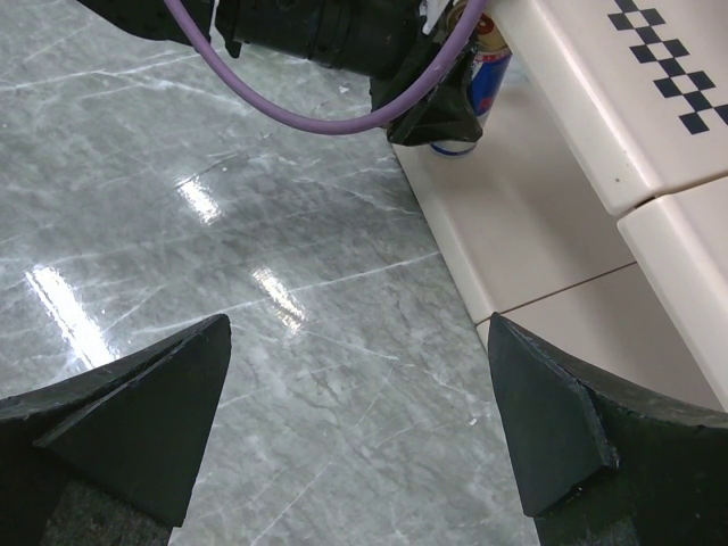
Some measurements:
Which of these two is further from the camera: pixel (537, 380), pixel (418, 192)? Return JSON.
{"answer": "pixel (418, 192)"}
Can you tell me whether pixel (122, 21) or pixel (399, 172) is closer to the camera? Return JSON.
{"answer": "pixel (122, 21)"}
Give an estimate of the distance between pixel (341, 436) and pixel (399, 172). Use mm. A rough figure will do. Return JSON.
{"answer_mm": 262}
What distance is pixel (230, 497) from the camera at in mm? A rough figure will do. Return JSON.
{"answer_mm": 339}
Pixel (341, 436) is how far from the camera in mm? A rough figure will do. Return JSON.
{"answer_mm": 365}
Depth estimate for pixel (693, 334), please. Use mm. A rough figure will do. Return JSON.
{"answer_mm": 197}
